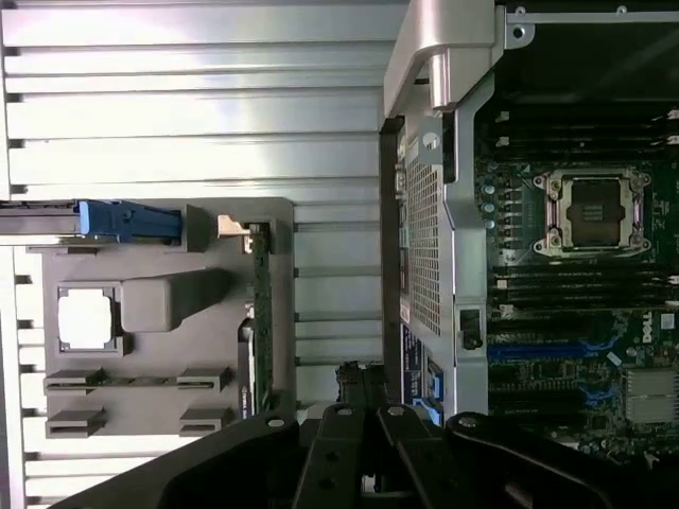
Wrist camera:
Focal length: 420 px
How far away does pixel (397, 366) sit from the point where this was shot? Round it.
36 cm.
distance camera pixel (96, 322)
Round it.
35 cm.
Depth estimate for pixel (520, 258), please. Round it.
35 cm.
How far is pixel (397, 366) to pixel (520, 258)? Round it.
14 cm.
Distance, pixel (187, 204) to pixel (96, 322)? Round it.
13 cm.
How much distance separates the camera from pixel (631, 255)? Round it.
35 cm.
How far off is pixel (187, 204) from whoever took this picture? Round it.
32 cm.
Compute the depth of pixel (571, 276) in camera coordinates. Round it.
35 cm.
